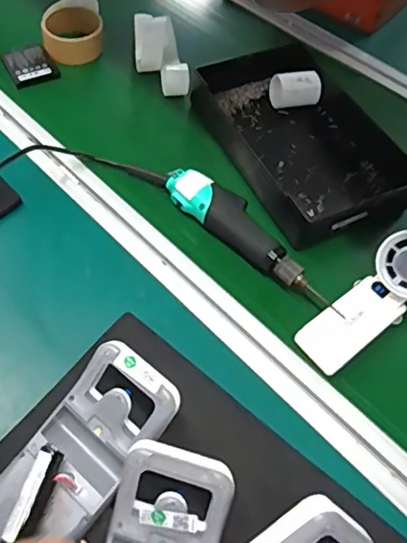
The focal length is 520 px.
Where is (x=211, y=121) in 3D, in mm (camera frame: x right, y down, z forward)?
(7, -195, 656)

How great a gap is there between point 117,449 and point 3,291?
20.0 centimetres

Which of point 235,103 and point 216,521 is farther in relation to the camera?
point 235,103

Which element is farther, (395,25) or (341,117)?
(395,25)

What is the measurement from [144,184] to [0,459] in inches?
12.62

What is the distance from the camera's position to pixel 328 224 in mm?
552

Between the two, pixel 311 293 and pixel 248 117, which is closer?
pixel 311 293

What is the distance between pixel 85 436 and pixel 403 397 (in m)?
0.32

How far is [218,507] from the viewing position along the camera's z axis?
1.259 ft

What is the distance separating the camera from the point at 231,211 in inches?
21.64

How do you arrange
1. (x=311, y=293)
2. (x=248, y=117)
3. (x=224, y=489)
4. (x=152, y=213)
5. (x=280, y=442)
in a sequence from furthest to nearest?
(x=248, y=117), (x=152, y=213), (x=311, y=293), (x=280, y=442), (x=224, y=489)

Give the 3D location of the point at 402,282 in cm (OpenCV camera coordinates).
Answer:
(17.6, 0.5, 50.7)

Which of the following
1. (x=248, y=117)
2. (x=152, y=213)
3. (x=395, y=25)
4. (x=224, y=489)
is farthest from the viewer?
(x=395, y=25)

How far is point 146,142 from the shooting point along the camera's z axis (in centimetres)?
65.5

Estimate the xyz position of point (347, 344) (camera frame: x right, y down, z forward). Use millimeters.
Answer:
(125, 61, 503)

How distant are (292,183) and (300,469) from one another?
0.998ft

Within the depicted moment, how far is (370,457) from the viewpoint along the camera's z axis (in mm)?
486

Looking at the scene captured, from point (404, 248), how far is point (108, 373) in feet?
0.95

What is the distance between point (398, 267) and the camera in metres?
0.51

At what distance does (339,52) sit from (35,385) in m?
0.64

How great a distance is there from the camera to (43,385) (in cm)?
45.4

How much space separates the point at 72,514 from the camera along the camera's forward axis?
0.39 metres

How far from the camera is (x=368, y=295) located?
1.733 ft
